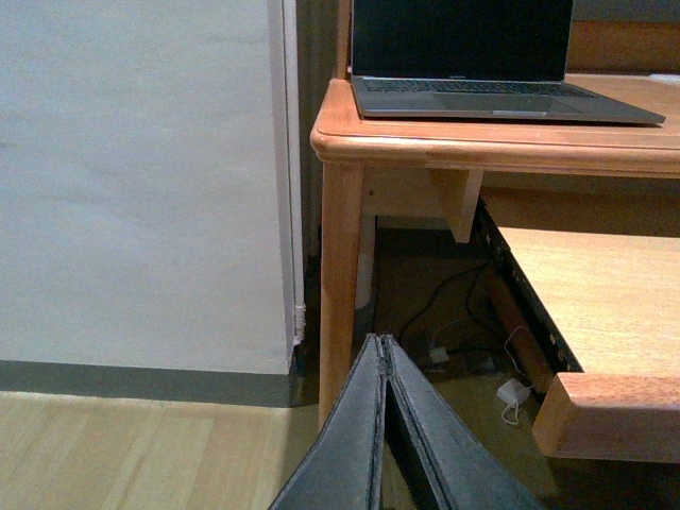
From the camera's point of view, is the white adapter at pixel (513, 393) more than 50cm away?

Yep

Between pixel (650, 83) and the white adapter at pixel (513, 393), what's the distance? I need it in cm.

73.1cm

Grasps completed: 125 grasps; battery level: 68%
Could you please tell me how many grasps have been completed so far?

So far, 125 grasps have been completed.

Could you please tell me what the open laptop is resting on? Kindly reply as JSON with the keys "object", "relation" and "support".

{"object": "laptop", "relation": "on", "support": "wooden desk"}

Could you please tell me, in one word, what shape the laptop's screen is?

Rectangular

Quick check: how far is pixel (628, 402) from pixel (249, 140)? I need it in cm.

60.6cm

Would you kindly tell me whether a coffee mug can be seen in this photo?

No, there isn't one.

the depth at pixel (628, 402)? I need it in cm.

20.0cm

